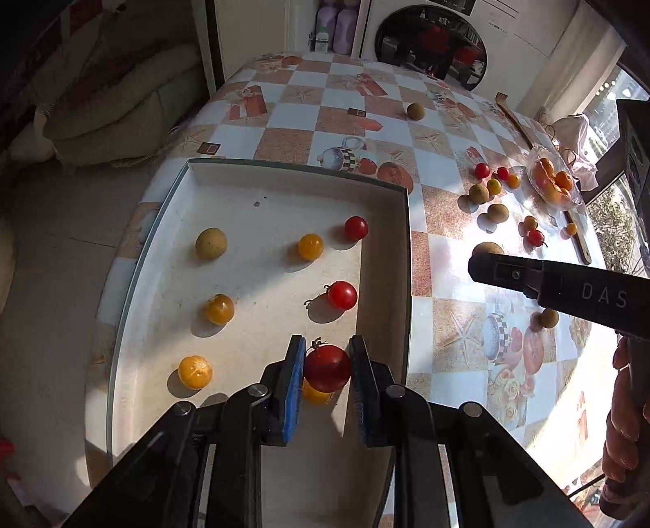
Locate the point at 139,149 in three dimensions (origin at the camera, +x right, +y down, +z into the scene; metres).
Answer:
(-0.808, -0.513, 0.803)

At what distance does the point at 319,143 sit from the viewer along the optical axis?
274 millimetres

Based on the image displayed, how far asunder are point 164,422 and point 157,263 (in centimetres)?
16.8

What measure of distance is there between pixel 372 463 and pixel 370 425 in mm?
128

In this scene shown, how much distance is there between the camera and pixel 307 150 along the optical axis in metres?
0.27

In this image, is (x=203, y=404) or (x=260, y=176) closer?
(x=203, y=404)

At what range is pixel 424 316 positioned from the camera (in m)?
0.20

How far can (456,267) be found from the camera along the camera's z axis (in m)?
0.22

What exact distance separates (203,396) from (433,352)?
0.19m

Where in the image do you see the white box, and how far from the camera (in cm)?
[401,252], 20.2 cm

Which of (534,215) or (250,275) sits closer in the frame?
(250,275)

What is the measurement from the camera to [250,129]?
277 mm

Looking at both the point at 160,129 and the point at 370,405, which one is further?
the point at 160,129

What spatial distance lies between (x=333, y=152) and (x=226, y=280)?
0.599 feet

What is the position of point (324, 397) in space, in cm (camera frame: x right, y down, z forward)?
(-0.1, 8.6, 14.7)

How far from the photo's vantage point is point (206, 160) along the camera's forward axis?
20.5cm

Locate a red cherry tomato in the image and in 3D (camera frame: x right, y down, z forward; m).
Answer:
[327, 367], at (0.001, 0.046, 0.106)

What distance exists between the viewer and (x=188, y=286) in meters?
0.19

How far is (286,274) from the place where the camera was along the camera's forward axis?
20.0cm
